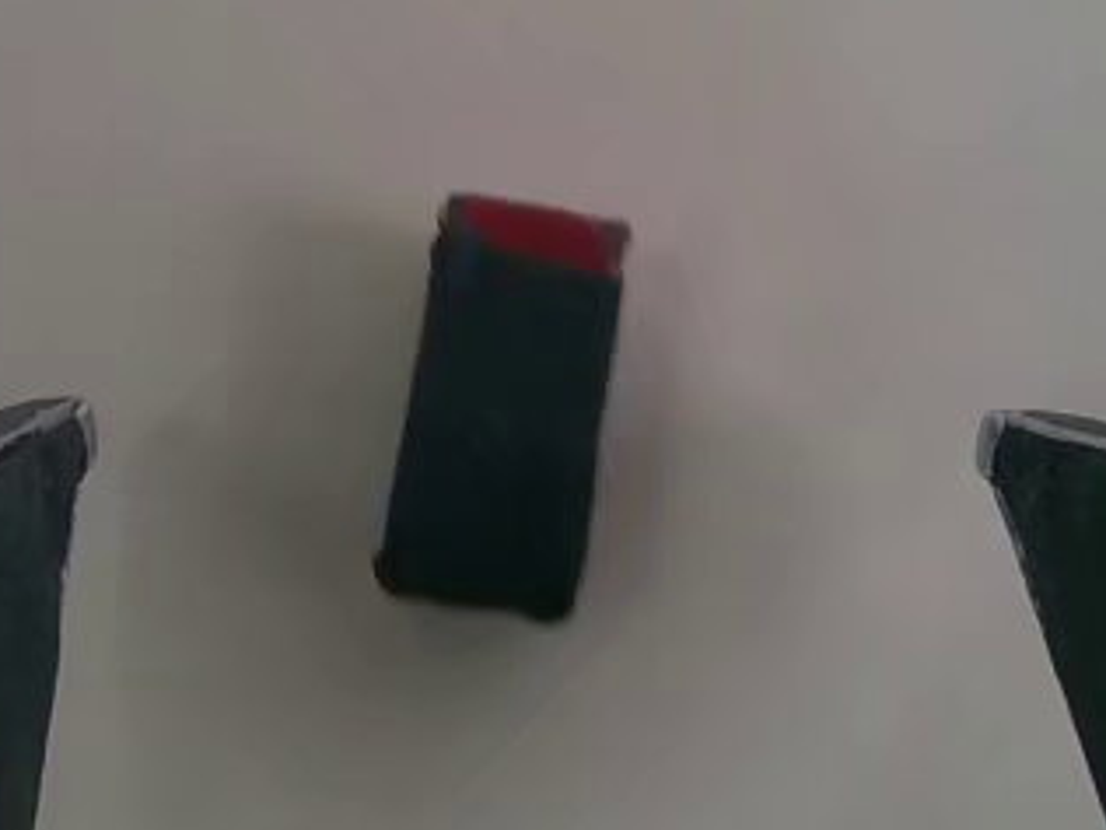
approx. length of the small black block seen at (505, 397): 3.2 cm
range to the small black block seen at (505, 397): 10.7 cm
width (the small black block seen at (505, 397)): 1.5 cm
